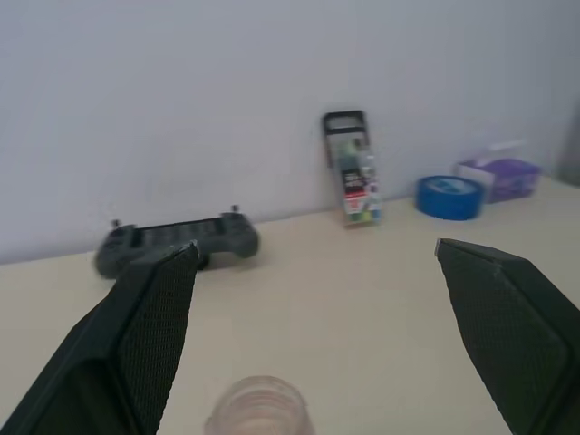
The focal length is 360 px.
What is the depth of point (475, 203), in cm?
63.1
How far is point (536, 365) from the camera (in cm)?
6.4
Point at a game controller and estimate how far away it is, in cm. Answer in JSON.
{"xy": [183, 232], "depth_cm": 51.3}
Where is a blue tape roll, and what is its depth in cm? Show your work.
Position in the image: (450, 195)
Edges: (415, 194), (482, 200)
Size in pixels = √((482 - 415)² + (200 - 194)²) = 67 px
Physical size ≈ 11.6 cm
Distance = focal length · physical size / size in pixels = 360 · 11.6 / 67 = 62.3 cm
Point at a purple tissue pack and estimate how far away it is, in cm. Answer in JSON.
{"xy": [499, 175], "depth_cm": 67.2}
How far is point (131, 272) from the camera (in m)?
0.08
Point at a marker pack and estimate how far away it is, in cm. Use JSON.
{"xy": [351, 169], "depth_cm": 61.5}
